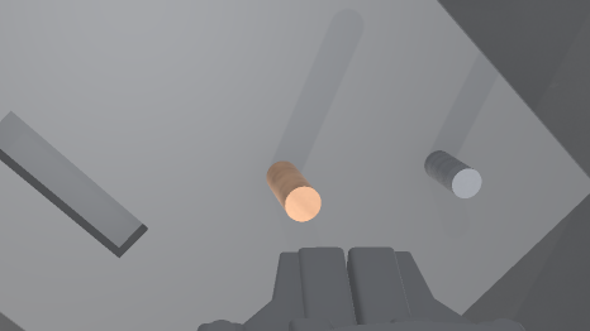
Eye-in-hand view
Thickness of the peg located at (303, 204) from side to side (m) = 0.009
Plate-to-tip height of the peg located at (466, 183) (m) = 0.018
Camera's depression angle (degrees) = 70
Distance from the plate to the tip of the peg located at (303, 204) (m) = 0.023
